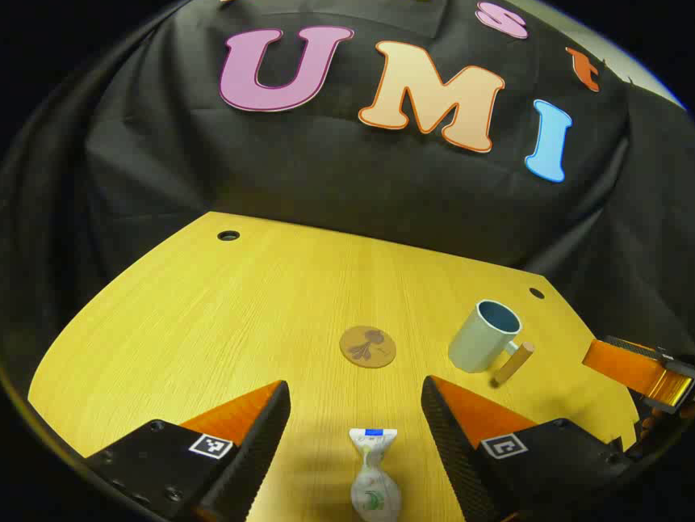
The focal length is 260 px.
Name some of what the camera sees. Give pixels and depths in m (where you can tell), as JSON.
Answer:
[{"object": "yellow desktop", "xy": [229, 319], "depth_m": 0.327}, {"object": "pale blue-green cup", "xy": [485, 335], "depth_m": 0.271}, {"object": "white toothpaste tube", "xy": [374, 481]}, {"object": "round brown coaster", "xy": [367, 346], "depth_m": 0.332}]

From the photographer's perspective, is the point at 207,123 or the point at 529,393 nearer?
the point at 529,393

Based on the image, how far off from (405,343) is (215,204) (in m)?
0.611

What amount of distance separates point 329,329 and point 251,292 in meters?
0.146

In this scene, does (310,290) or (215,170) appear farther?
(215,170)

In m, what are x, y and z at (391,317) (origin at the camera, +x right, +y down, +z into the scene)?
(0.072, 0.102, 0.403)

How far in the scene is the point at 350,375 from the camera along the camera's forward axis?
0.286m

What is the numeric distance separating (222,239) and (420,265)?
0.464 metres

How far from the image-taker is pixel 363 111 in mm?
503

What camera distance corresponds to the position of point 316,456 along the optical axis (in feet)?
0.590

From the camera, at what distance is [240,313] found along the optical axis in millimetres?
345

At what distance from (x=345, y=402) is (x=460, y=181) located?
60.9cm

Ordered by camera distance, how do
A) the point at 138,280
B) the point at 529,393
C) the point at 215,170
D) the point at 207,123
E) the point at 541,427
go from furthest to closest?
the point at 215,170
the point at 207,123
the point at 138,280
the point at 529,393
the point at 541,427

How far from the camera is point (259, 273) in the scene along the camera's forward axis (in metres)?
0.444

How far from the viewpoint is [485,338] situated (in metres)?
0.271

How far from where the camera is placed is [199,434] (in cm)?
6.2

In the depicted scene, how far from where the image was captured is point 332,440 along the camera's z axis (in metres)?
0.200

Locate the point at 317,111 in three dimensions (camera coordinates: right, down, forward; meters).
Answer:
(-0.072, -0.393, 0.499)
